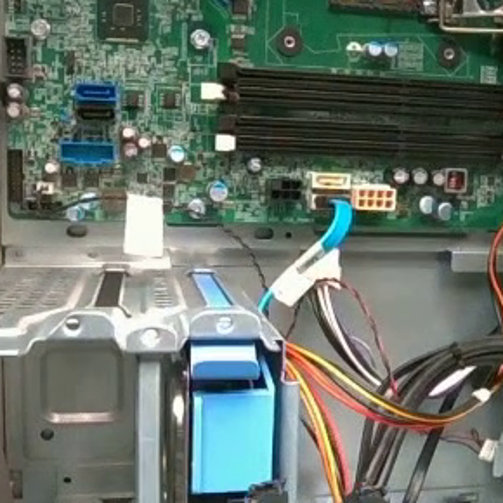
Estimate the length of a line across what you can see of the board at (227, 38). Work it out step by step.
Physical size ≈ 22.1 cm
Edge pixels: (6, 38), (502, 38)
Size in pixels = 502 - 6 = 496 px
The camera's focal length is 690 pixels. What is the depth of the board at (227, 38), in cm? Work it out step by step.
Depth = focal length · physical size / size in pixels = 690 · 22.1 / 496 = 30.7 cm
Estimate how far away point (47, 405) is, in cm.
32.2
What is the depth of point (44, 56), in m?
0.288
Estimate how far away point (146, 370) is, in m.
0.173
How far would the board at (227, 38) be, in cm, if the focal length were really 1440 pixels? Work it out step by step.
Depth = focal length · physical size / size in pixels = 1440 · 22.1 / 496 = 64.2 cm
